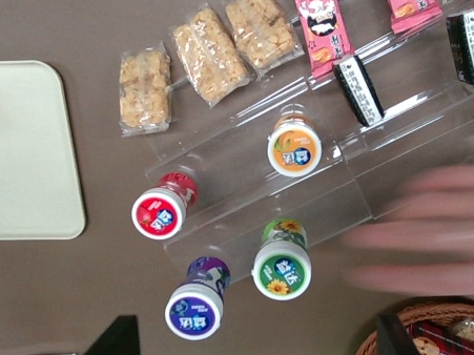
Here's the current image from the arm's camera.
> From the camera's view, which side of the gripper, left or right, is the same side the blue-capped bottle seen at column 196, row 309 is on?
left
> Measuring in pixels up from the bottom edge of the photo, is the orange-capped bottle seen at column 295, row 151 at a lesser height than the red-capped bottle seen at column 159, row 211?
no
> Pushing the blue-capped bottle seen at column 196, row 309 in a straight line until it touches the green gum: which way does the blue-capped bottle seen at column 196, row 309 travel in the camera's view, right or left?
right
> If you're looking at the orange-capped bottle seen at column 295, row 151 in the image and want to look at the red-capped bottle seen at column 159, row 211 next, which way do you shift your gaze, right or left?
left
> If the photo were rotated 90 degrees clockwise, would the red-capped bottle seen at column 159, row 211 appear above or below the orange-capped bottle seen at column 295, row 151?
above
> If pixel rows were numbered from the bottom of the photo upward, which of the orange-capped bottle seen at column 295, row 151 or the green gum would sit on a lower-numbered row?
the green gum
